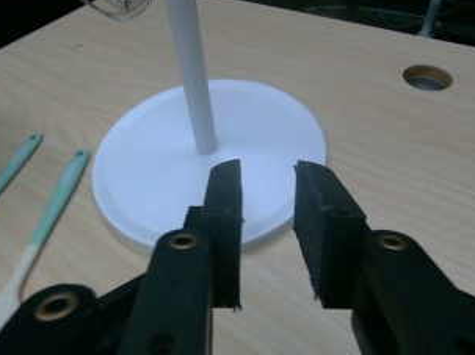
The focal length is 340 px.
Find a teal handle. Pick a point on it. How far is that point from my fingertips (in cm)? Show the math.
Where the fingertips would meet: at (266, 186), depth ≈ 11.2 cm
Teal handle: at (74, 169), depth ≈ 31.1 cm
Ahead = object depth − fingertip depth = 31.1 − 11.2 = 19.9 cm
Right of the fingertips ≈ -15.9 cm
Down from the fingertips ≈ -0.4 cm
Distance = √(ahead² + right² + down²) = √(19.9² + (-15.9)² + (-0.4)²) = 25.5 cm
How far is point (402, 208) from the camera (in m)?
0.262
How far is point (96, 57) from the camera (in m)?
0.462
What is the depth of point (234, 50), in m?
0.439
